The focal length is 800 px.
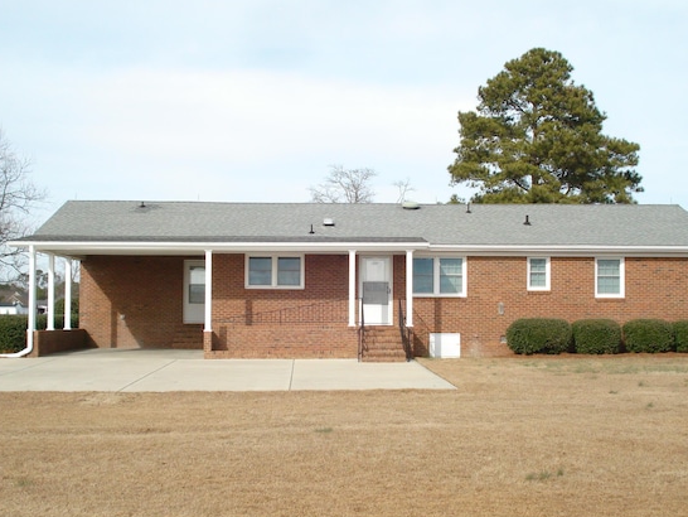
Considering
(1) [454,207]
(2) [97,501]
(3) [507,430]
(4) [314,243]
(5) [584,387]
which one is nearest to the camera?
(2) [97,501]

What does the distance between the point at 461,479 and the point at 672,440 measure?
319 centimetres

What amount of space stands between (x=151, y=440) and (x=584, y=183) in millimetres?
32378

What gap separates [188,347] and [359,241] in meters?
6.16

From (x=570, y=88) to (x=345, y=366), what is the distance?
2603cm

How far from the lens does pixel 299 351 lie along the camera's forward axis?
65.6 ft

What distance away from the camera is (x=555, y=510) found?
21.8 feet

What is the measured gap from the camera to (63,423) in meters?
10.4

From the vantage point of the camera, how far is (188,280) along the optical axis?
74.3 feet

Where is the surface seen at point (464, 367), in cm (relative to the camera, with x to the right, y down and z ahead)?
(265, 240, 1748)

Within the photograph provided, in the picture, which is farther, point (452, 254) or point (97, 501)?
point (452, 254)

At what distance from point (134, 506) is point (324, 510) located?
161cm

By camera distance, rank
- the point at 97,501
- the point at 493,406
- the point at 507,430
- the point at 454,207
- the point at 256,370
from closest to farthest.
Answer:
1. the point at 97,501
2. the point at 507,430
3. the point at 493,406
4. the point at 256,370
5. the point at 454,207

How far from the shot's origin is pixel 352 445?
29.5 feet

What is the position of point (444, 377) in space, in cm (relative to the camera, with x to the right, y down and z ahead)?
(195, 232, 1547)

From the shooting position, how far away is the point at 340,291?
21.2 meters

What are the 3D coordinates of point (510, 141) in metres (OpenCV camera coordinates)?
(8.10, -5.65, 38.67)

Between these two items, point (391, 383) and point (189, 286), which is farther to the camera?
point (189, 286)

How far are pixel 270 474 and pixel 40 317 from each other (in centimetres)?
1870

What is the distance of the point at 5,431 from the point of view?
9790 mm

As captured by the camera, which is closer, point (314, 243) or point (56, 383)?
point (56, 383)

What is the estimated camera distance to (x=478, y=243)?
21.0m

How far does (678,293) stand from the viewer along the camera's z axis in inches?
849
